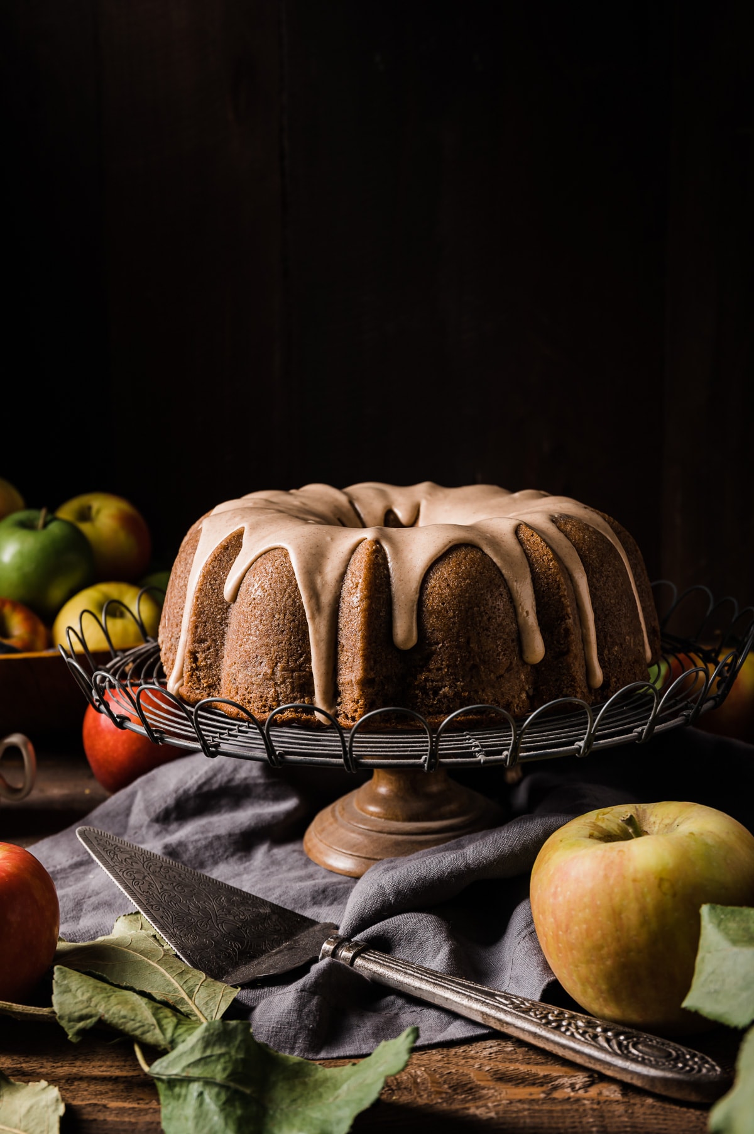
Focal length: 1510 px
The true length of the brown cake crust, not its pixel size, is 21.5 centimeters.
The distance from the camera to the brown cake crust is 64.8 centimeters.
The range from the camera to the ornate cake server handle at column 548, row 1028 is 52.4 centimeters.
